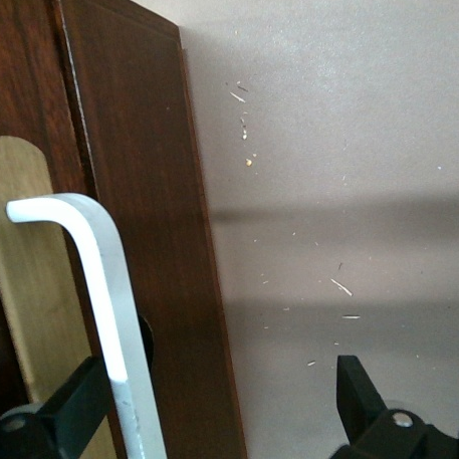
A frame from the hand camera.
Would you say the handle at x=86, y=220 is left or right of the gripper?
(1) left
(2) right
1
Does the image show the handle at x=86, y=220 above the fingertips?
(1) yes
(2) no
1
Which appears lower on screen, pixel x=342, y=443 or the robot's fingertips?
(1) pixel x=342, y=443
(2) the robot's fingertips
1
